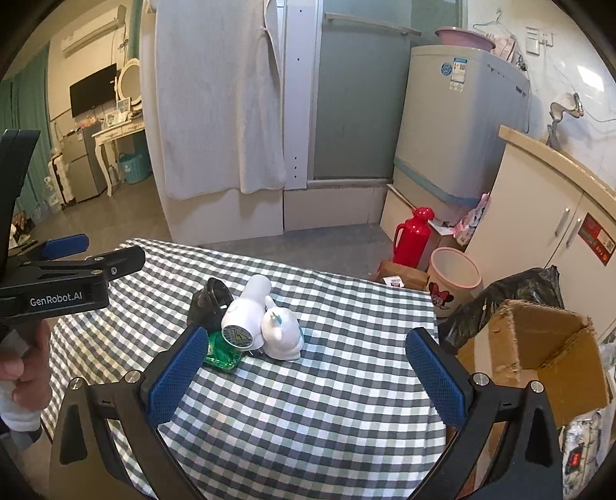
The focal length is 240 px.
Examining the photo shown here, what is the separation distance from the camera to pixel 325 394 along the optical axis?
21.6 centimetres

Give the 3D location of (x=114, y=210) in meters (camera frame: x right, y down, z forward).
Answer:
(-1.731, -0.425, 1.573)

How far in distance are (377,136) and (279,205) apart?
2.040 ft

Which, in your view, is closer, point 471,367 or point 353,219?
point 471,367

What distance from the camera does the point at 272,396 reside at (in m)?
0.213

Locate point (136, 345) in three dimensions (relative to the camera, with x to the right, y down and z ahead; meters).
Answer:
(-0.224, 0.113, 0.237)

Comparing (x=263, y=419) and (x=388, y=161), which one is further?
(x=388, y=161)

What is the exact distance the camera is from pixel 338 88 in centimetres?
87.7

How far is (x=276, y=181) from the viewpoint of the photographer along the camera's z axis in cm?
104.8

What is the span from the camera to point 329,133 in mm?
1026

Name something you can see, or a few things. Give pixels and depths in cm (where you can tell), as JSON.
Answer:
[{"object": "white toy", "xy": [283, 333], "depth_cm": 21.9}, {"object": "box", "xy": [539, 346]}]

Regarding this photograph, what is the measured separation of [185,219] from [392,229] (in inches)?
43.70

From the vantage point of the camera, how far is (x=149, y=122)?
2.325ft

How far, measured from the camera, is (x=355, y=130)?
40.74 inches

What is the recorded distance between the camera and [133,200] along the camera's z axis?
1683 millimetres

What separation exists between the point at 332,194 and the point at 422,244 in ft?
1.824

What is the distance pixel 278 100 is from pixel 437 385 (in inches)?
41.22

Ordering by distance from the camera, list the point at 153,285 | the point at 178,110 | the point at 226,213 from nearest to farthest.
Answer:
the point at 153,285 → the point at 178,110 → the point at 226,213
